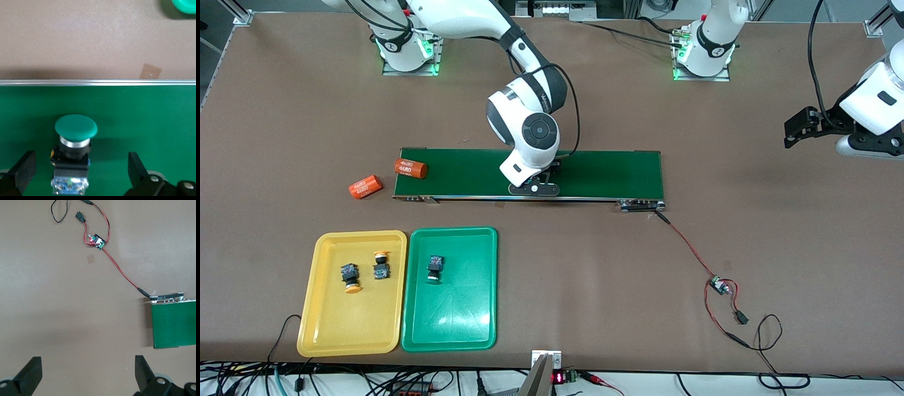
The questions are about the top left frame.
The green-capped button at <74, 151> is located 27 mm from the end effector's fingertips.
